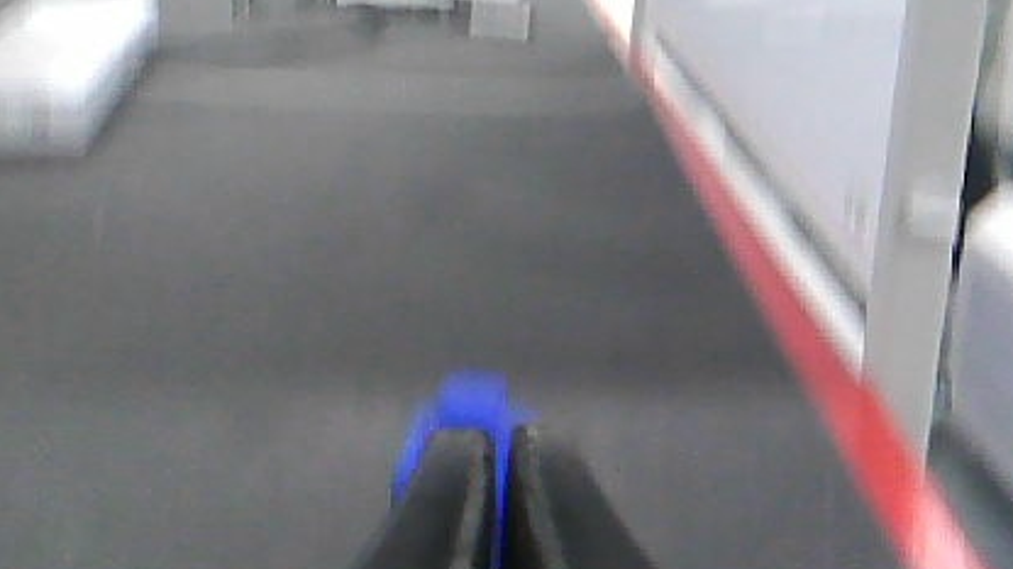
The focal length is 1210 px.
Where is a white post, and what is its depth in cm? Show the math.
Pixel: (931, 84)
Edges: (900, 58), (980, 69)
Size in the image = √((980 − 900)² + (69 − 58)²) = 81 px
Physical size ≈ 3.9 cm
Distance = focal length × physical size / size in the image = 1210 × 3.9 / 81 = 58.3 cm
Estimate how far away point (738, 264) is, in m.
0.82
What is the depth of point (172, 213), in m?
0.89
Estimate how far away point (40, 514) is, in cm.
49.6
